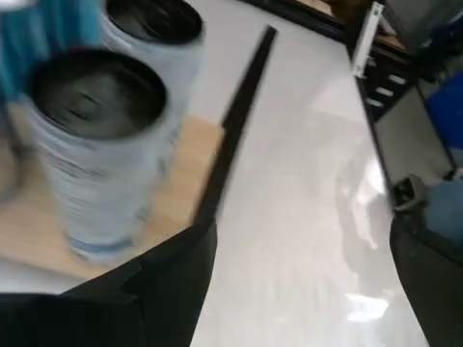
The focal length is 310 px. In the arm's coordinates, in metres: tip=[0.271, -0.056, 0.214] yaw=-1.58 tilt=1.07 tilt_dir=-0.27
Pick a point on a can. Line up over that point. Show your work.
Can: at (97, 100)
Going straight down, the gripper lands at: (179, 341)
Offset right in the picture ≈ -0.081 m
Offset up in the picture ≈ 0.053 m
Picture right, in the arm's axes = (cos(yaw), sin(yaw)) = (cos(-1.58), sin(-1.58)) = (-0.009, -1.000)
Picture up, in the arm's axes = (-sin(yaw), cos(yaw)) = (1.000, -0.009)
Move = offset right · picture right + offset up · picture up = -0.081 · (-0.009, -1.000) + 0.053 · (1.000, -0.009) = (0.054, 0.081) m
Goal = tip + move = (0.271, -0.056) + (0.054, 0.081) = (0.325, 0.025) m
Length of the move = √(0.054² + 0.081²) = 0.097 m
Lined up before moving (within 0.02 m)? 0.097 ≥ 0.02, so no
